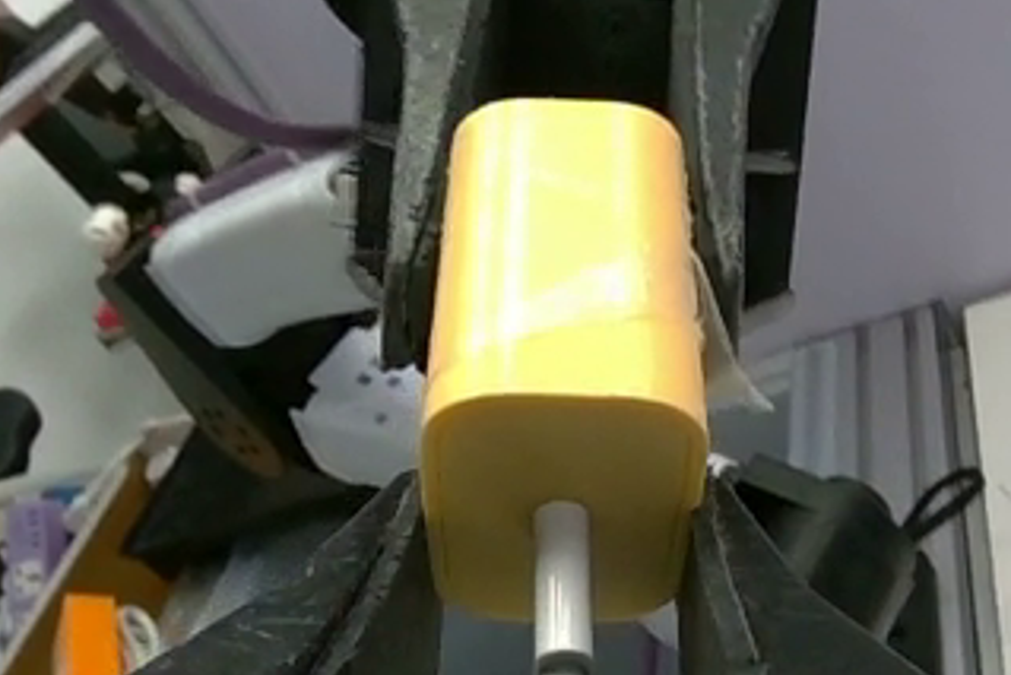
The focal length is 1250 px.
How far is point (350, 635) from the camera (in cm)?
9.3
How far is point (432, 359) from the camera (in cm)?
12.1
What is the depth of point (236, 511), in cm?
91.3
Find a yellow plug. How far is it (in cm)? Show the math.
Location: (562, 369)
Endpoints: (429, 359), (698, 359)
Apparent span = 698 - 429 = 269 px
True span ~ 2.6 cm
Depth = focal length * true span / apparent span = 1250 * 2.6 / 269 = 12.1 cm
